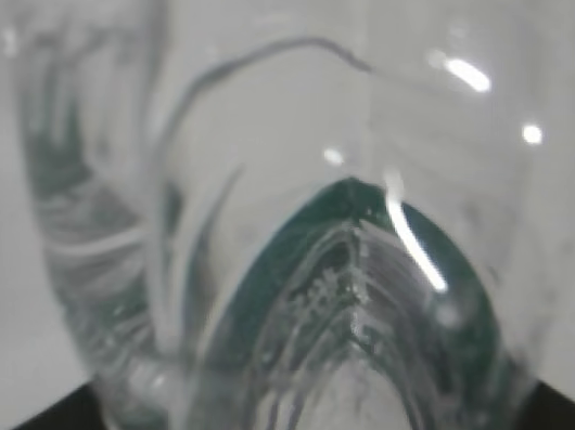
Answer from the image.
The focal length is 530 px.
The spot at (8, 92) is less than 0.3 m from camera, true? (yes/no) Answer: Yes.
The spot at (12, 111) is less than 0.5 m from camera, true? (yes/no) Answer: Yes.
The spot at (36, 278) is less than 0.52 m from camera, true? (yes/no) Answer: Yes.
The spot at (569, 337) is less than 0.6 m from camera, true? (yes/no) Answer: Yes.
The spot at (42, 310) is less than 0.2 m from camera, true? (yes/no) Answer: No.
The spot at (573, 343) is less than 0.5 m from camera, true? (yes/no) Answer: Yes.
